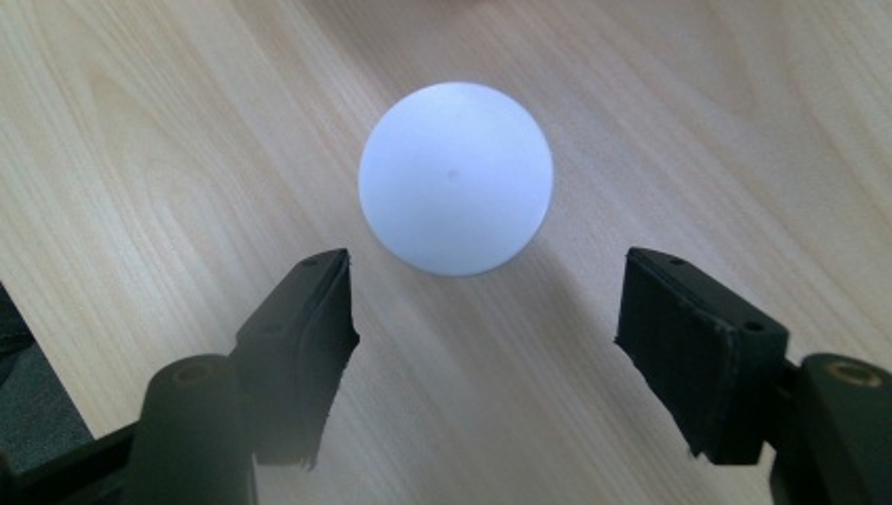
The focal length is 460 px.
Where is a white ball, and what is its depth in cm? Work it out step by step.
Pixel: (457, 173)
Opposite edges: (360, 178), (552, 178)
Apparent span = 552 - 360 = 192 px
Real span ~ 3.9 cm
Distance from the camera = focal length * real span / apparent span = 460 * 3.9 / 192 = 9.3 cm
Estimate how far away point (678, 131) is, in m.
0.143
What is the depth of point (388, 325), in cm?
15.1
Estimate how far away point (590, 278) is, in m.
0.145
